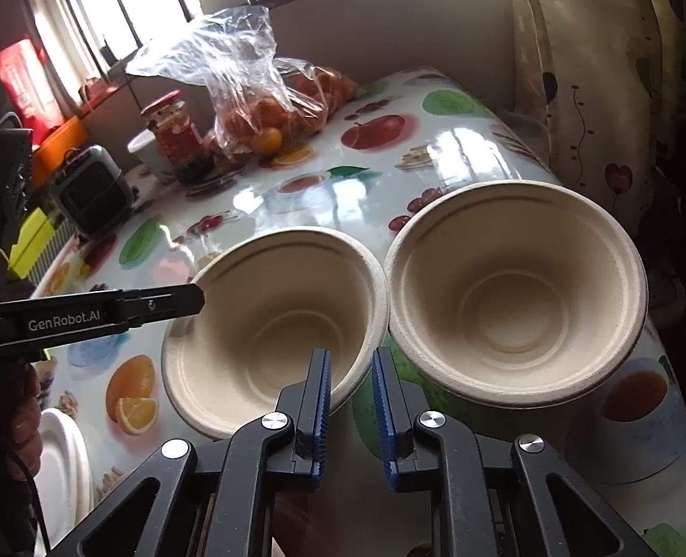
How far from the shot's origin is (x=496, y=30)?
0.43 m

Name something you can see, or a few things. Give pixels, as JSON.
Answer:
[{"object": "white plate", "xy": [64, 464]}]

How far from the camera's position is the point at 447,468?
6.0 centimetres

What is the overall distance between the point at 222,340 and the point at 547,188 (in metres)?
0.22

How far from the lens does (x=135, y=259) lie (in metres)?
0.34

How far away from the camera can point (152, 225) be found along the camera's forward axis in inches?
15.09

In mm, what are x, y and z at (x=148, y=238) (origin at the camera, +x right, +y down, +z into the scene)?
(-251, -50, 362)

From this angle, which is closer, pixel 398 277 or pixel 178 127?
pixel 398 277

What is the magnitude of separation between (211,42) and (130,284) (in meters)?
0.37

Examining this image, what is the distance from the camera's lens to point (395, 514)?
12.4 centimetres

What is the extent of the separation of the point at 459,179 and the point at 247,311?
0.20m

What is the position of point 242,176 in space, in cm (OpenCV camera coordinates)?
(-12.8, -13.0, 38.7)

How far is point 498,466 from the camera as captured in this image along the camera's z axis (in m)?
0.06

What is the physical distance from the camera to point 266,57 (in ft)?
1.26

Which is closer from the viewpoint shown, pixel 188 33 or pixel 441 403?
pixel 441 403

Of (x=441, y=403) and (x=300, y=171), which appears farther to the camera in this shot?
(x=300, y=171)

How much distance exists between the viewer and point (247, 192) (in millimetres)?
352

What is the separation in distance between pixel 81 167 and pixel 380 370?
20.29 inches
